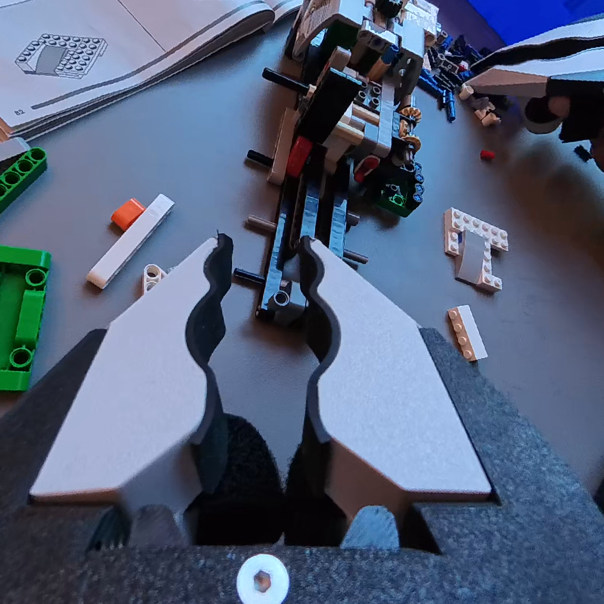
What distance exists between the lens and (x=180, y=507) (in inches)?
2.89

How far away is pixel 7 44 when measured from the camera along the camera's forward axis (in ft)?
0.609

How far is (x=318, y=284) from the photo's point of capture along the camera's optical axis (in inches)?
4.40

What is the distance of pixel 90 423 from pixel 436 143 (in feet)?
1.011

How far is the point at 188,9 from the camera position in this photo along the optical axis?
0.230 metres

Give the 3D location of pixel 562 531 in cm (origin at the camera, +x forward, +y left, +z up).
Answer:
(6.3, -3.6, -3.2)

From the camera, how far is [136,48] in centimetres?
21.8

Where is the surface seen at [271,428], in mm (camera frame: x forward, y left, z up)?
(191, 15, -57)

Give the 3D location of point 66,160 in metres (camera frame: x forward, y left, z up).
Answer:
(0.187, 0.111, 0.066)

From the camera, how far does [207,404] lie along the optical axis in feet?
0.251

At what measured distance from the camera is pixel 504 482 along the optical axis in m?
0.068

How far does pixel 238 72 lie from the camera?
0.826 ft

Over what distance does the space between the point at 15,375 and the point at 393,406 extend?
138mm

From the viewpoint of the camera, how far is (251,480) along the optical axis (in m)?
0.168

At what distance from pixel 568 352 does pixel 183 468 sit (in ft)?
0.997
